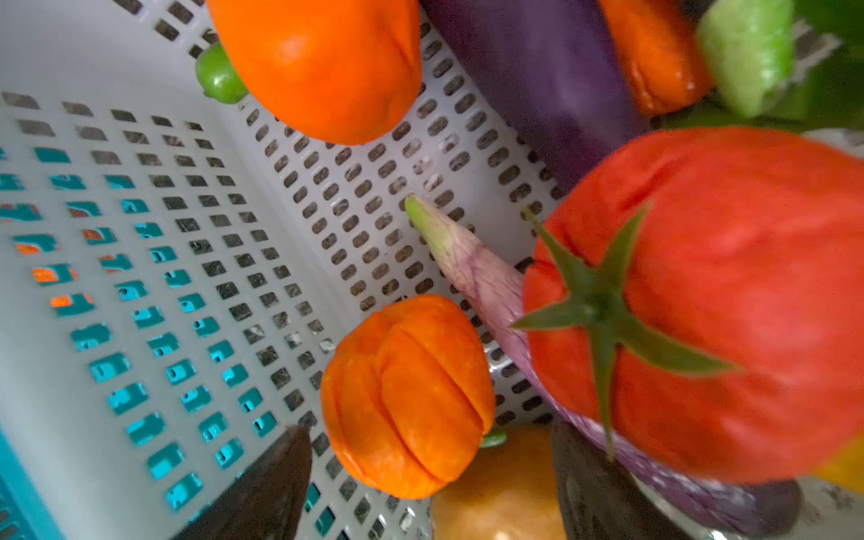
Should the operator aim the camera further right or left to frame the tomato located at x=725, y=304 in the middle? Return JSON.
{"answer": "right"}

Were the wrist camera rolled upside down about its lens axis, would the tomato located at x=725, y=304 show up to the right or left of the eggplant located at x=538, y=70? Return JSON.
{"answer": "left"}

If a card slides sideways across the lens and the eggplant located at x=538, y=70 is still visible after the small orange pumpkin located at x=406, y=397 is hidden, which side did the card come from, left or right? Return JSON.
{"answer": "left"}

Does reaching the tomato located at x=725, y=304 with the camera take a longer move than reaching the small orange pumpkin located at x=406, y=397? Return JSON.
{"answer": "no"}

